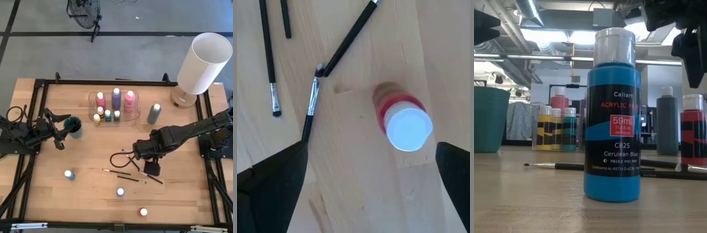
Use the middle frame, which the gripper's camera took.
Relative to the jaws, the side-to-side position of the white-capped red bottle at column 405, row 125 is 0.019 m to the right.
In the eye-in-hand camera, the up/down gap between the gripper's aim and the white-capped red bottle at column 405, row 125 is 0.008 m up.
